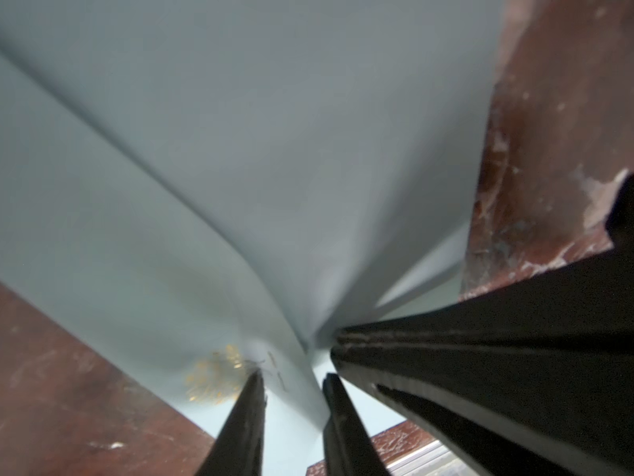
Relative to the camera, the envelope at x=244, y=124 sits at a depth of 5cm.
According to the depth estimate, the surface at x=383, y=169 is 7cm from the camera.
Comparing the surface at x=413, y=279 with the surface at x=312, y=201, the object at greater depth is the surface at x=413, y=279.
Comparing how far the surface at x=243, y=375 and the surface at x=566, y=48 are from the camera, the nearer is the surface at x=566, y=48.
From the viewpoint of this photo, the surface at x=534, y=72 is 7cm away.
